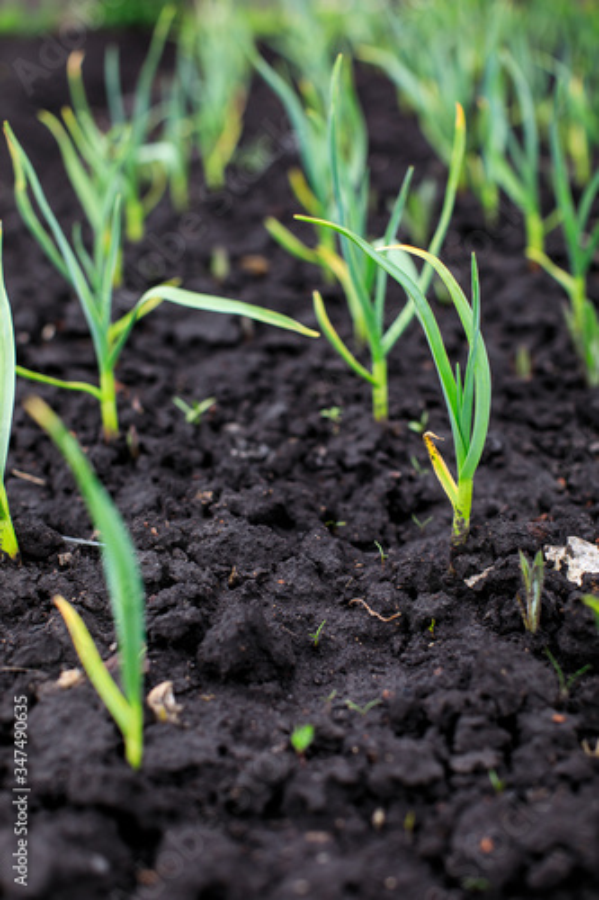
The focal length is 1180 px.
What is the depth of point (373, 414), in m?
0.70
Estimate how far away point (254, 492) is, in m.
0.62
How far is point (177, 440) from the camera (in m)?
0.68
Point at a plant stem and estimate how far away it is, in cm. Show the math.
Position in the image: (108, 405)
Opposite edges: (108, 369), (110, 440)
Apparent span = sqrt((110 - 108)^2 + (440 - 369)^2) = 71 px
True span ≈ 4.0 cm
Distance = focal length * true span / apparent span = 1180 * 4.0 / 71 = 66.5 cm
